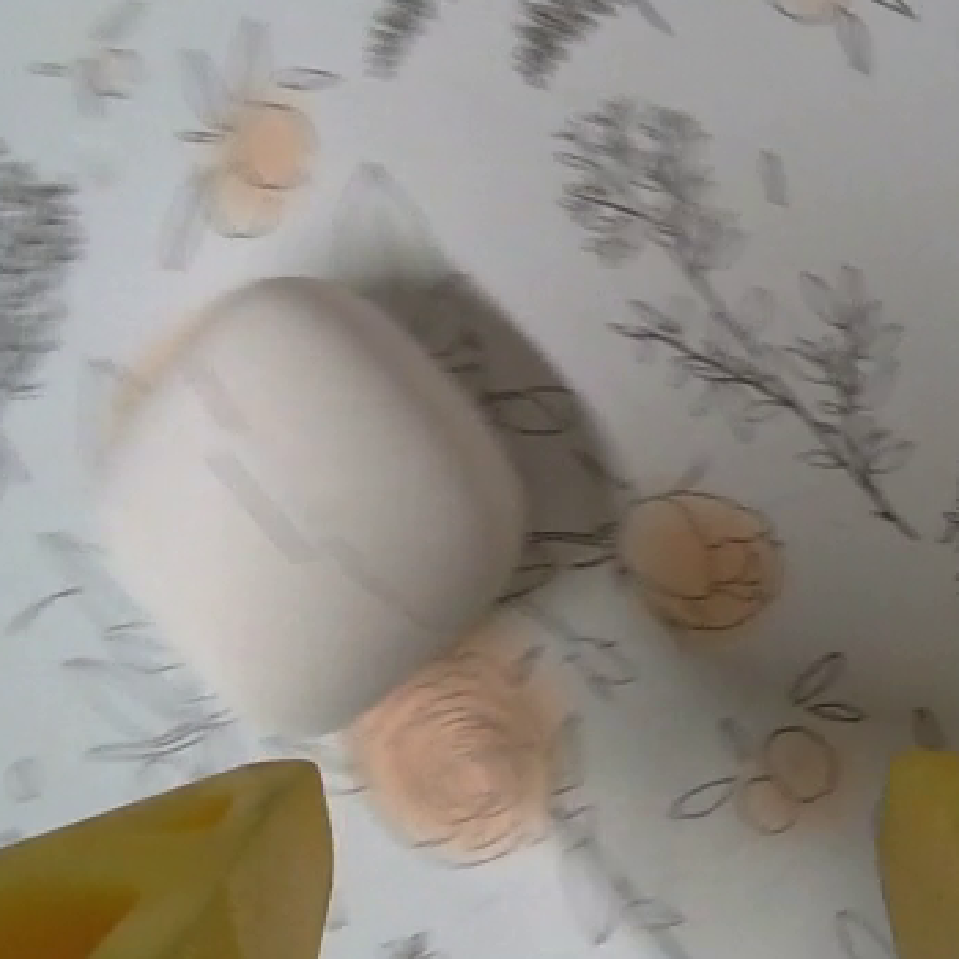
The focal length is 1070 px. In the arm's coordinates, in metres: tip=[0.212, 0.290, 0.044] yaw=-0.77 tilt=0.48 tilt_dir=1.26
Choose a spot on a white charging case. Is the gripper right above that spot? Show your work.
White charging case: pixel (313, 497)
Where the gripper would land: (664, 698)
Offset right in the picture ≈ -0.034 m
Offset up in the picture ≈ 0.025 m
Picture right, in the arm's axes = (cos(yaw), sin(yaw)) = (cos(-0.77), sin(-0.77)) = (0.718, -0.696)
Picture up, in the arm's axes = (-sin(yaw), cos(yaw)) = (0.696, 0.718)
Move = offset right × picture right + offset up × picture up = -0.034 × (0.718, -0.696) + 0.025 × (0.696, 0.718) = (-0.007, 0.042) m
New position = tip + move = (0.212, 0.290) + (-0.007, 0.042) = (0.205, 0.332) m
Length of the move = √((-0.007)² + 0.042²) = 0.043 m
Lined up (within 0.02 m)? 0.043 ≥ 0.02, so no
